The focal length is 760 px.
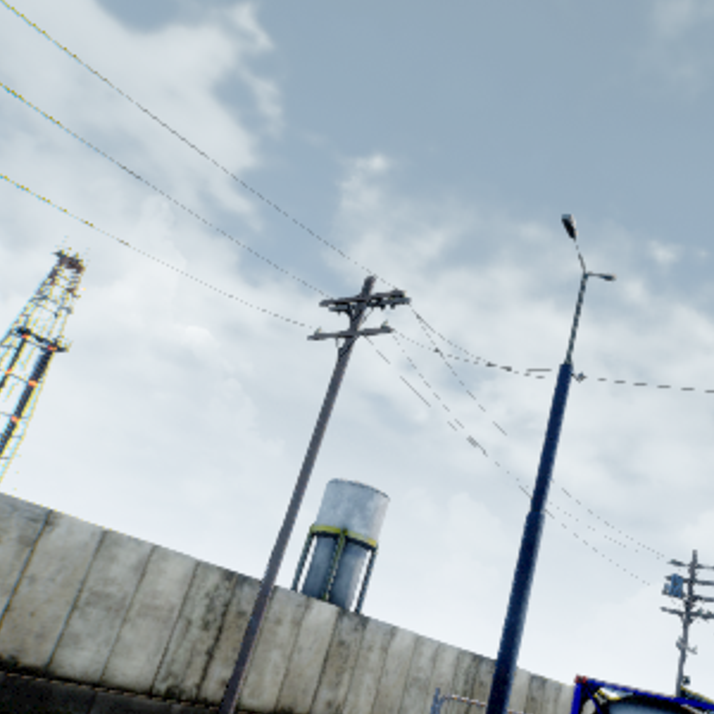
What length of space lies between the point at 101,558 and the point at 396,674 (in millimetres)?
10352

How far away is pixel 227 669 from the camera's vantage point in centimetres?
1869

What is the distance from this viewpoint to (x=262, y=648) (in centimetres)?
1944

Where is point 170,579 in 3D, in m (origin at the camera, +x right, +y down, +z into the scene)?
(-3.96, 4.98, 17.78)

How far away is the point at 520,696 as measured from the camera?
27462 millimetres

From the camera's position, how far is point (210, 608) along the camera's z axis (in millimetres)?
18458

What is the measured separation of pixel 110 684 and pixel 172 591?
6.98ft

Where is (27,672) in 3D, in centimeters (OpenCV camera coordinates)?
(-605, 601, 1559)

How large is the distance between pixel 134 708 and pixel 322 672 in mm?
5431

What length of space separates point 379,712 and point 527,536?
13.0m

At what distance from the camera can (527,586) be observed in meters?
11.4

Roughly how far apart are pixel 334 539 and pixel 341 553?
3.22 feet

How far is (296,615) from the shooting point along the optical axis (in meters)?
20.2

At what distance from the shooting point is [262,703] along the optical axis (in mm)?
19351

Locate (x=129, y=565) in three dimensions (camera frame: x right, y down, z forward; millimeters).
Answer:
(-4629, 4458, 17135)

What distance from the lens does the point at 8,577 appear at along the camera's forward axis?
15461mm

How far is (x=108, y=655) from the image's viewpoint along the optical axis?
16704 mm

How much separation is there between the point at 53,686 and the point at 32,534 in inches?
119
